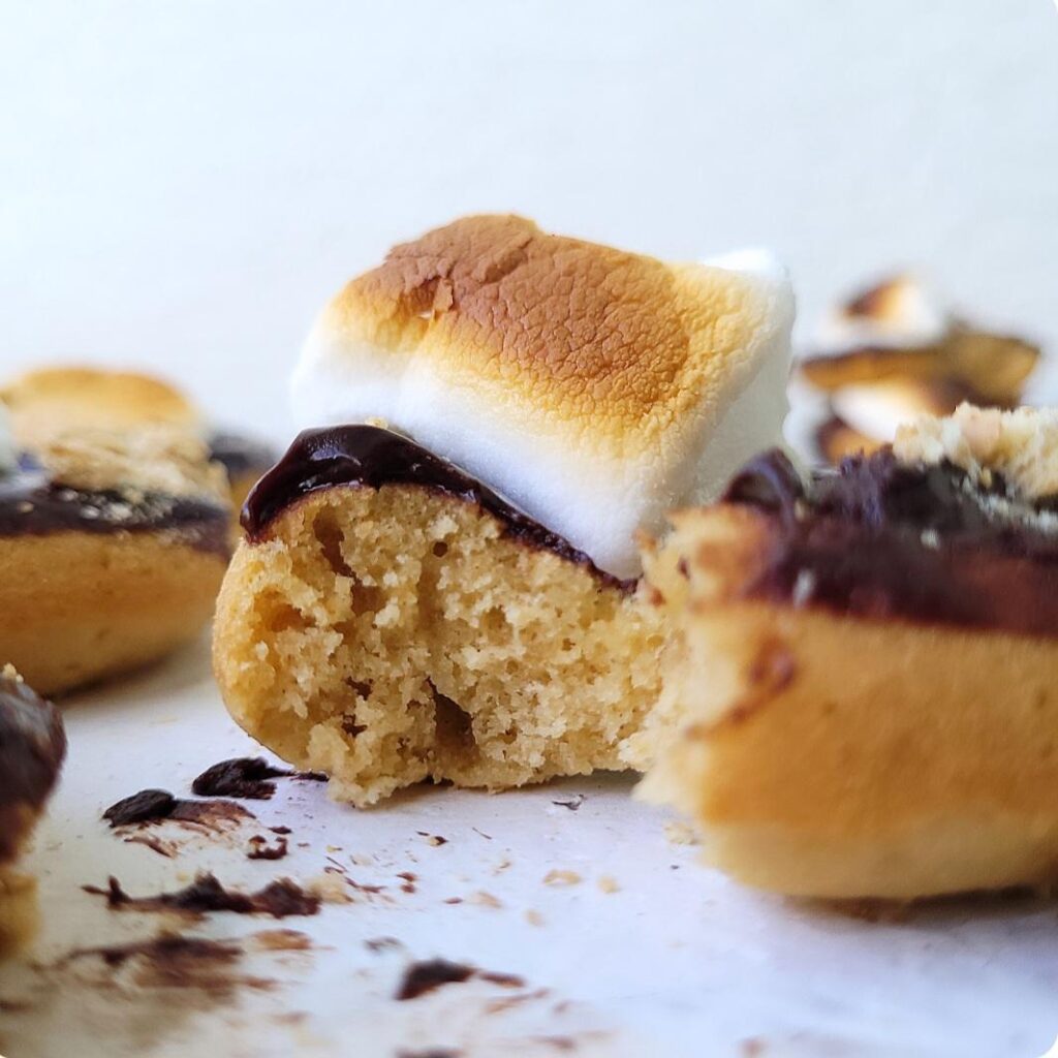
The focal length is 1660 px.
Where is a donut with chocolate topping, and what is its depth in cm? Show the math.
Position in the image: (424, 628)
Opposite edges: (236, 553), (646, 714)
Size in the image = sqrt((646 - 236)**2 + (714 - 553)**2) = 440 px
Real size ~ 3.1 cm
Distance from the camera = focal length * real size / size in the image = 1660 * 3.1 / 440 = 11.7 cm
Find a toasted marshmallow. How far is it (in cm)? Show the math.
Position in the image: (563, 372)
Opposite edges: (309, 339), (783, 402)
Size in the image = sqrt((783 - 309)**2 + (402 - 339)**2) = 478 px
Real size ~ 3.3 cm
Distance from the camera = focal length * real size / size in the image = 1660 * 3.3 / 478 = 11.5 cm
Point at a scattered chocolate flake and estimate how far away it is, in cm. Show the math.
Position in the image: (215, 898)
Opposite edges: (86, 892), (318, 900)
Size in the image = sqrt((318 - 86)**2 + (900 - 892)**2) = 232 px
Real size ~ 1.4 cm
Distance from the camera = focal length * real size / size in the image = 1660 * 1.4 / 232 = 10.0 cm
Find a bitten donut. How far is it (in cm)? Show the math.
Position in the image: (489, 504)
Opposite edges: (307, 767), (658, 263)
Size in the image = sqrt((658 - 307)**2 + (767 - 263)**2) = 614 px
Real size ~ 4.3 cm
Distance from the camera = focal length * real size / size in the image = 1660 * 4.3 / 614 = 11.6 cm
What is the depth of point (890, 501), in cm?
9.5
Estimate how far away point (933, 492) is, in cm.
9.6
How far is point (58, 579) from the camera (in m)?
0.135
